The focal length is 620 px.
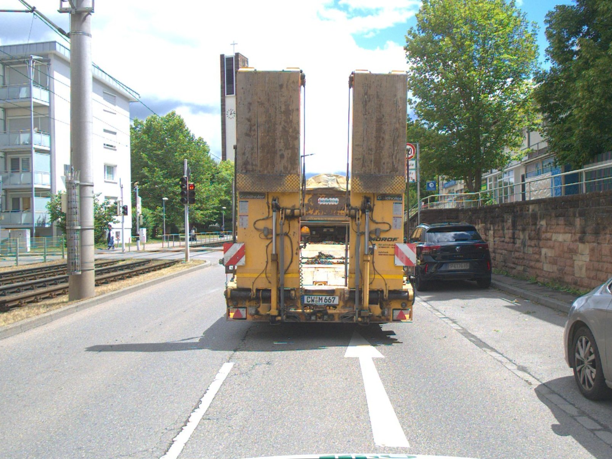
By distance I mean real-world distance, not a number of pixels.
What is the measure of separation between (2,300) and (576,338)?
44.0 ft

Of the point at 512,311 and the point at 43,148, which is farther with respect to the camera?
the point at 43,148

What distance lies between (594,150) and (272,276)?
12570 millimetres

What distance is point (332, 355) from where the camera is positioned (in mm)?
7640

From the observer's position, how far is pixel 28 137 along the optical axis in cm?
4363

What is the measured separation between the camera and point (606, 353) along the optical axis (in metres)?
5.19

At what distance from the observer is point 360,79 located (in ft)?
26.7

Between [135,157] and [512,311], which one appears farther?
[135,157]

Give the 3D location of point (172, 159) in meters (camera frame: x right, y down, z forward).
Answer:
(-14.30, -7.17, 67.20)

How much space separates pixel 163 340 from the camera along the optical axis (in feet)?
27.8

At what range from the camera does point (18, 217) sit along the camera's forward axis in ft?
144

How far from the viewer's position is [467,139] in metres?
24.4

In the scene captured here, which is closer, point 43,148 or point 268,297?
point 268,297

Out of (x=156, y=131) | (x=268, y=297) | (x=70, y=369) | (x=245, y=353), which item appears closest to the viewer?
(x=70, y=369)

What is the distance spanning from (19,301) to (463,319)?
947 centimetres

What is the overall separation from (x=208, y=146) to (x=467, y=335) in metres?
63.1

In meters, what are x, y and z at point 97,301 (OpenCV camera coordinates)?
(-3.96, 1.32, 11.97)

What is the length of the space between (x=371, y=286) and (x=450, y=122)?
57.6ft

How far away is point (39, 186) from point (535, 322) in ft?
135

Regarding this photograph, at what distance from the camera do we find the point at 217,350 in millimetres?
7767

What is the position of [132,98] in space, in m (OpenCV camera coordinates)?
(-15.13, -10.97, 54.85)

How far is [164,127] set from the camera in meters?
65.6

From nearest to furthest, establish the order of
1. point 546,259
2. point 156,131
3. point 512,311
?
point 512,311 < point 546,259 < point 156,131
